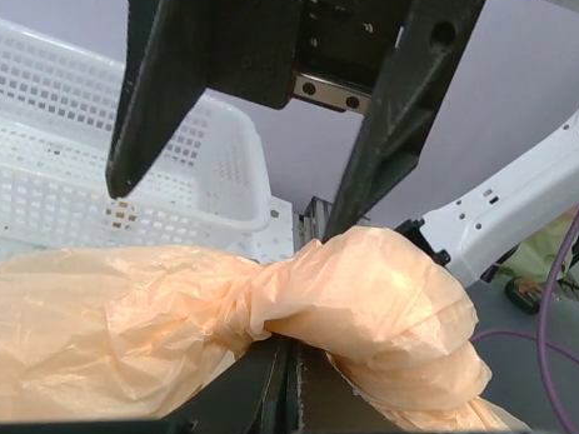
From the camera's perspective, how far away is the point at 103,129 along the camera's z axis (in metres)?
0.61

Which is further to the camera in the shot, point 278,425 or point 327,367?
point 327,367

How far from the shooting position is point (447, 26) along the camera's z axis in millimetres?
151

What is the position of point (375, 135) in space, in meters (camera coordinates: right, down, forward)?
(0.027, -0.026, 0.154)

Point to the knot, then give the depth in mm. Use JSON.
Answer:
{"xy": [273, 298], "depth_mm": 107}

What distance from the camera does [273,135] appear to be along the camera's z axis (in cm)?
70.2

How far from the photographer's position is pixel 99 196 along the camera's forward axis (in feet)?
1.31

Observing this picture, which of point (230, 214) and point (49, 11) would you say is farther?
point (49, 11)

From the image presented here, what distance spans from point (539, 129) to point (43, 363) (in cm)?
73.6

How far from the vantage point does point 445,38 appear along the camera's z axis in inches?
6.03

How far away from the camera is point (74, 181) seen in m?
0.39

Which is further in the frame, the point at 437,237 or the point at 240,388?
the point at 437,237

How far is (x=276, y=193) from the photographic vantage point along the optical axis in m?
0.75

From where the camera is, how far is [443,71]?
6.37 inches

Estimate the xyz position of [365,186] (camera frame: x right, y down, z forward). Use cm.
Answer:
(2.4, -0.9, 15.5)

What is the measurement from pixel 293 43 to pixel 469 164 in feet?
1.94

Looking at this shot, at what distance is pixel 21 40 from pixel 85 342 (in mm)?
551

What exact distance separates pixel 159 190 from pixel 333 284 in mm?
528
